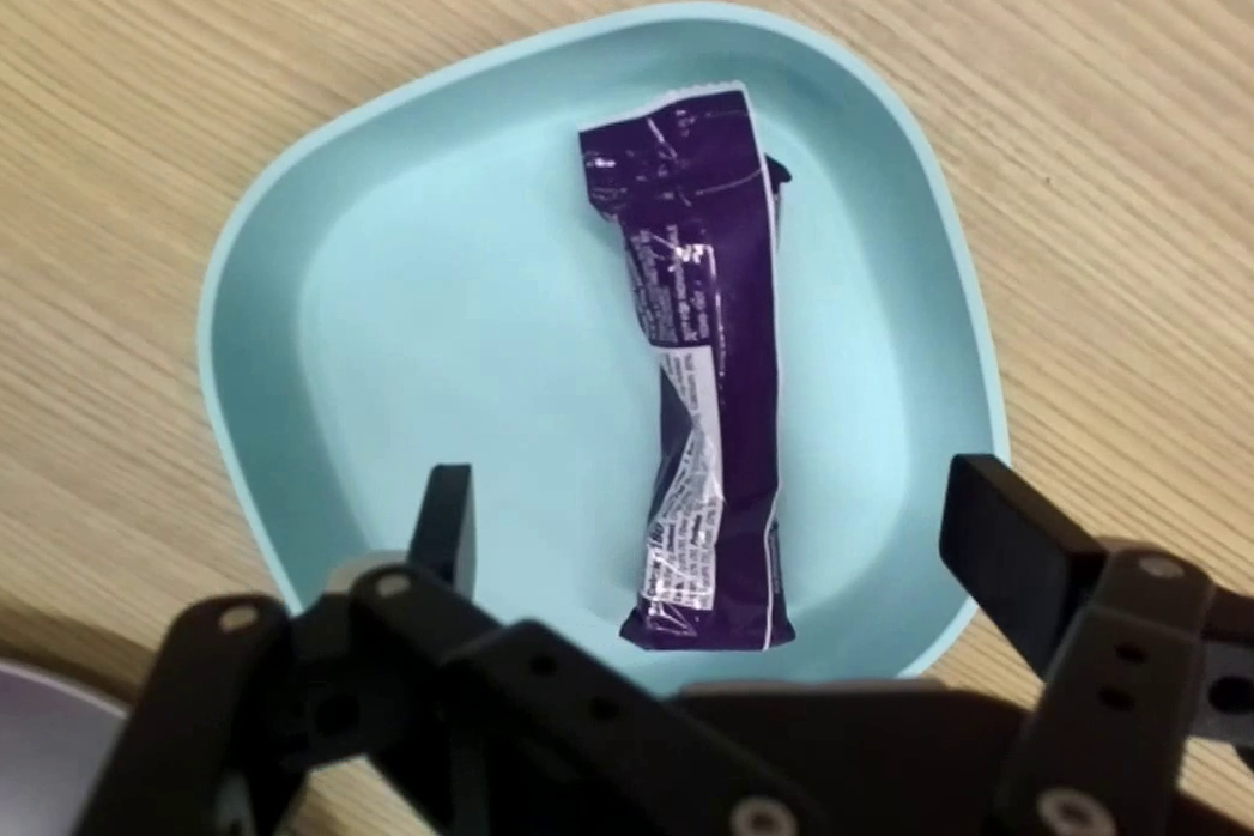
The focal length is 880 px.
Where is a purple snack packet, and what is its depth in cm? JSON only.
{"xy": [684, 181], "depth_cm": 20.1}
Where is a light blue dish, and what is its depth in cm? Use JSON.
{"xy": [423, 340], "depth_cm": 23.8}
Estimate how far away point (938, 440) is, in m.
0.235
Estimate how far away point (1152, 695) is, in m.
0.088
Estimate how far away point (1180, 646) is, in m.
0.095
